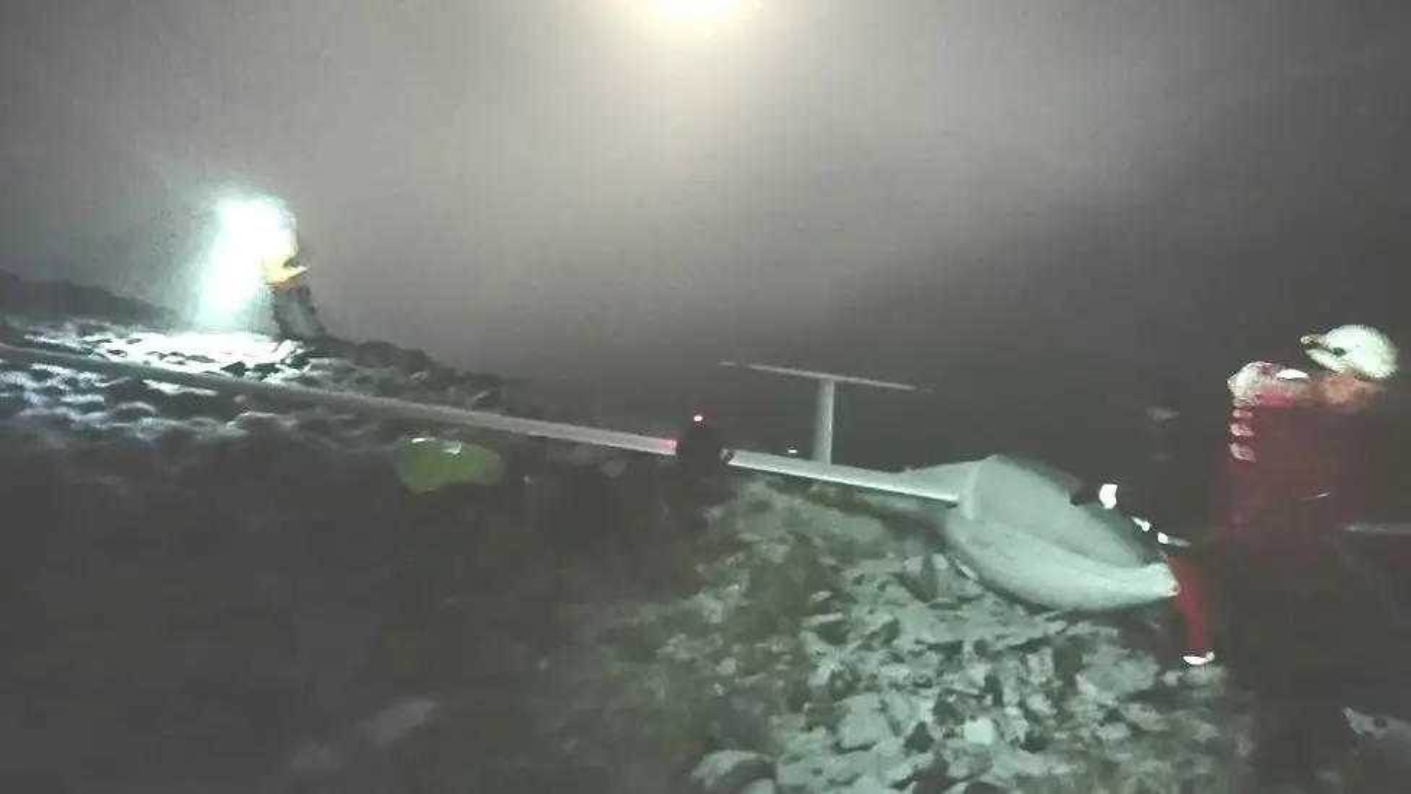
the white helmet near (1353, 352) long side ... 0.3 m
